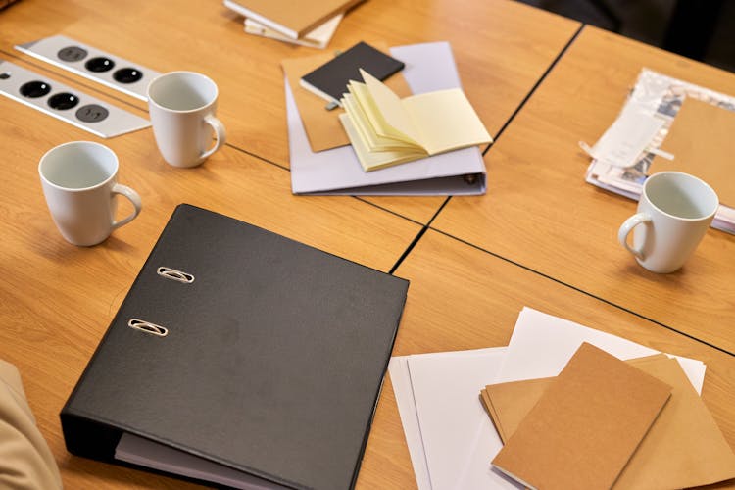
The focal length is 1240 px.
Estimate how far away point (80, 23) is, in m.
1.610
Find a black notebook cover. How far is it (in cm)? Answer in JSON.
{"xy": [350, 70], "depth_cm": 155.7}
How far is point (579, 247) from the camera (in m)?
1.397
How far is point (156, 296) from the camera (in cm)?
121.5
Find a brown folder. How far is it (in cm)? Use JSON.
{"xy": [316, 105], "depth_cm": 151.5}
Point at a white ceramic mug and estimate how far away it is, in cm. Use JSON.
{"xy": [84, 191], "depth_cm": 126.8}
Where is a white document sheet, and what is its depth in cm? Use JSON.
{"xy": [562, 343], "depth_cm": 128.1}
